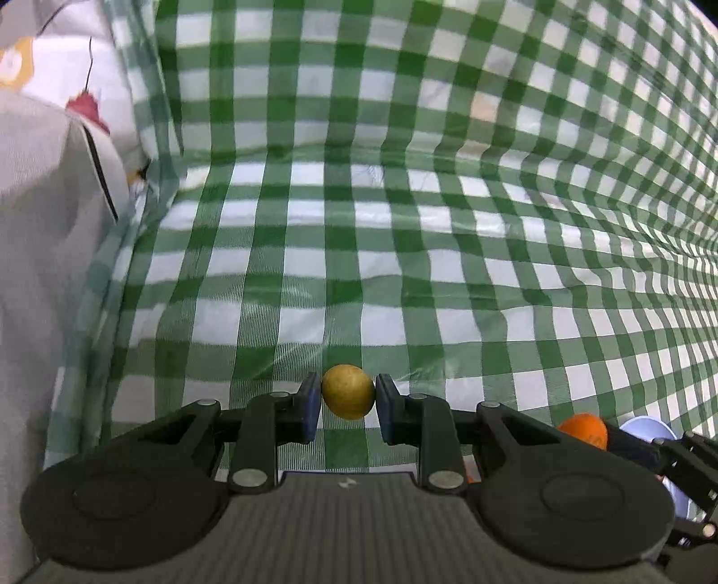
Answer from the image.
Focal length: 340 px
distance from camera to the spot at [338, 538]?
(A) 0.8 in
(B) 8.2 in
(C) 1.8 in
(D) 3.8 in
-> (C)
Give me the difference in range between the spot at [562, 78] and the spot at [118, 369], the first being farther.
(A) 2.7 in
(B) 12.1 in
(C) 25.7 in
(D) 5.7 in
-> (A)
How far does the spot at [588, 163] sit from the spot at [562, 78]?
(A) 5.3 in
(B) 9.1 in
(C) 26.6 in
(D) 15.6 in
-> (A)
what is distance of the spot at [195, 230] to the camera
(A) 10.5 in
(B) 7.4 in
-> (A)
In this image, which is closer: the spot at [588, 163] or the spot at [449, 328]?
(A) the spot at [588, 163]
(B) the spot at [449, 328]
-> (B)
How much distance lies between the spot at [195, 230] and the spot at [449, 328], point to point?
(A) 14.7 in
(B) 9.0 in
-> (B)
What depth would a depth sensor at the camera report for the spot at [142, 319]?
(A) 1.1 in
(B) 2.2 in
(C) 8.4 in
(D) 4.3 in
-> (C)
